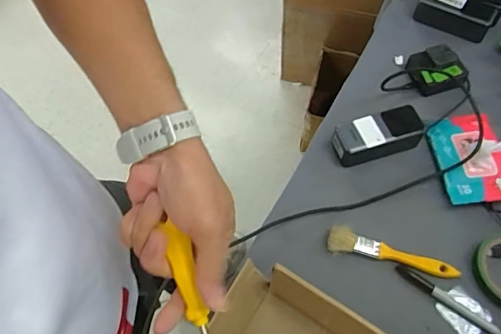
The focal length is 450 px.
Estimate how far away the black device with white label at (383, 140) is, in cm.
67.9
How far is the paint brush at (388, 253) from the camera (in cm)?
60.2
